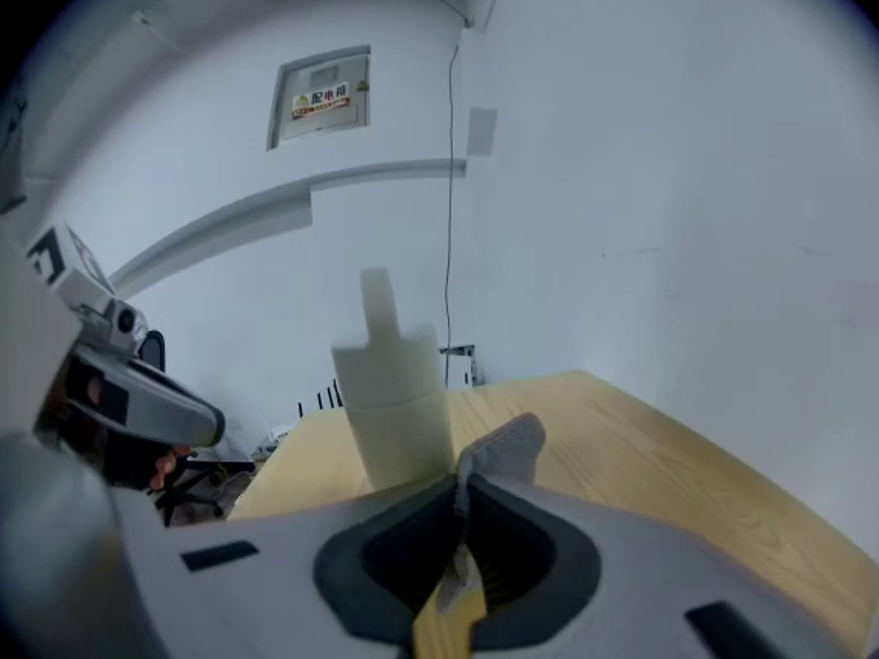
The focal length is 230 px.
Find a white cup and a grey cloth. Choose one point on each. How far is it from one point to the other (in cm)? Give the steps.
White cup: at (393, 399), depth ≈ 10.6 cm
Grey cloth: at (497, 445), depth ≈ 11.9 cm
Difference across the image ≈ 5.8 cm
Depth difference = 11.9 - 10.6 = 1.3 cm
Straight-line distance = sqrt(difference across the image^2 + depth difference^2) = sqrt(5.8^2 + 1.3^2) = 5.9 cm
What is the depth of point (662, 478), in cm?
19.1
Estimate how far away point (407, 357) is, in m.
0.104
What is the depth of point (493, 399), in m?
0.415
